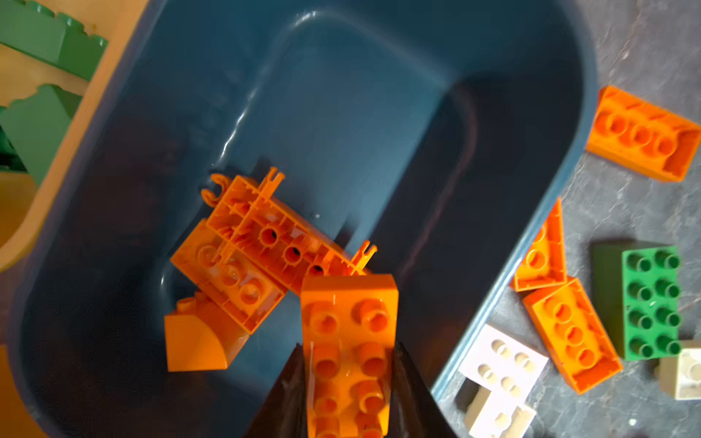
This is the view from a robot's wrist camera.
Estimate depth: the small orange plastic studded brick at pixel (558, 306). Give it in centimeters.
around 15.8 cm
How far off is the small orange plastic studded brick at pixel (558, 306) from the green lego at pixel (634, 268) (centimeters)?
around 4.4 cm
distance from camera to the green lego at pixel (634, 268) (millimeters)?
around 144 mm
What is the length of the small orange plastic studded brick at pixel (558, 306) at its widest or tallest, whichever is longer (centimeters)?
around 6.6 cm
